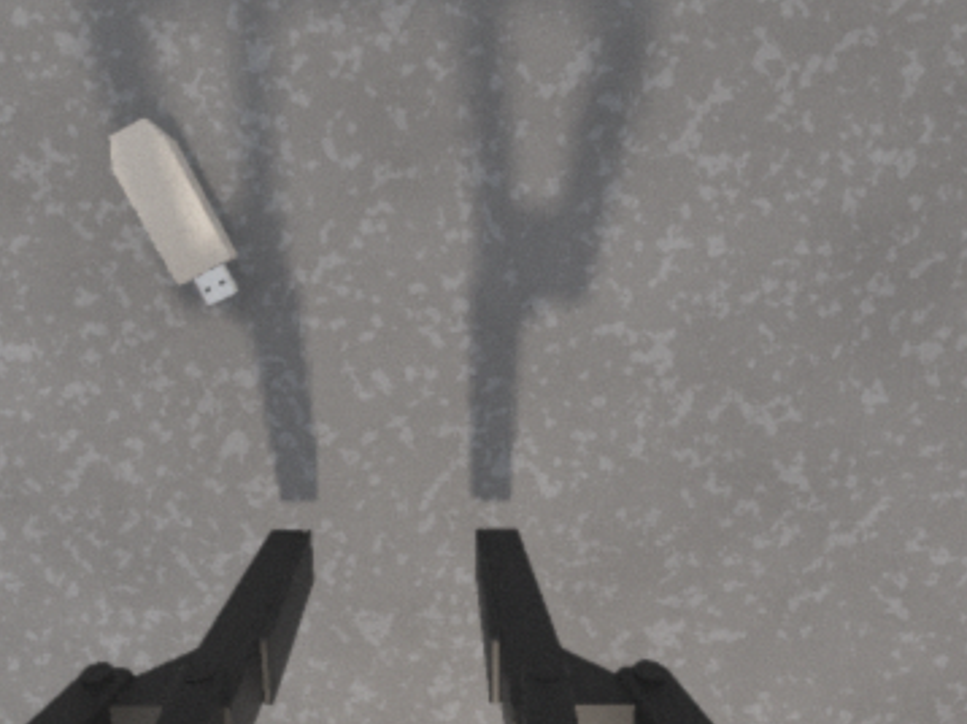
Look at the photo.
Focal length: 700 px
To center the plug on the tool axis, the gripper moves 5 centimeters to the left and 7 centimeters up.
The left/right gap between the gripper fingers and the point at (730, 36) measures 7 centimeters to the right.
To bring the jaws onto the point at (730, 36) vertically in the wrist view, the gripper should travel 11 centimeters up.
